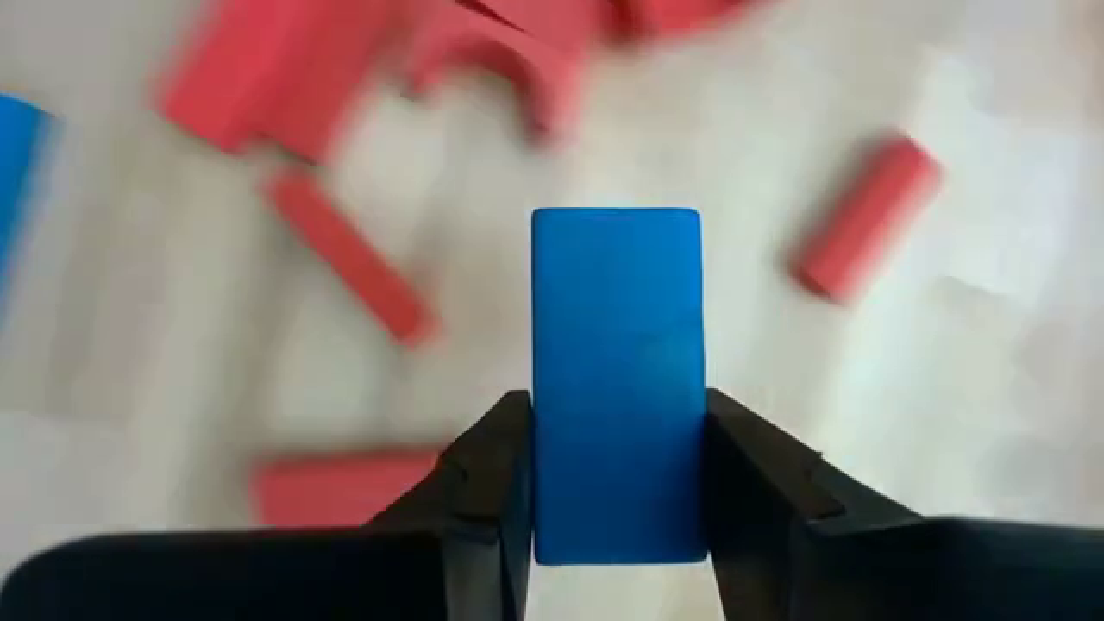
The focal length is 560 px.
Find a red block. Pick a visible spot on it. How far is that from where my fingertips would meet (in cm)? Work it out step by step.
Where the fingertips would meet: at (608, 409), depth ≈ 10.9 cm
Red block: at (373, 282), depth ≈ 19.5 cm
Forward = object depth − fingertip depth = 19.5 − 10.9 = 8.6 cm
Right of the fingertips ≈ -7.4 cm
Down from the fingertips ≈ -3.0 cm
Straight-line distance = √(forward² + right² + down²) = √(8.6² + (-7.4)² + (-3.0)²) = 11.7 cm
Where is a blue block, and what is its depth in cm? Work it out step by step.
Pixel: (618, 342)
Edge pixels: (616, 210), (621, 564)
Span in the image = √((621 − 616)² + (564 − 210)²) = 354 px
True span ≈ 5.7 cm
Depth = focal length × true span ÷ span in the image = 560 × 5.7 ÷ 354 = 9.0 cm
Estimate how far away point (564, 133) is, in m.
0.22
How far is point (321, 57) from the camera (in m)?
0.19
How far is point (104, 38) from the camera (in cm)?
19.0
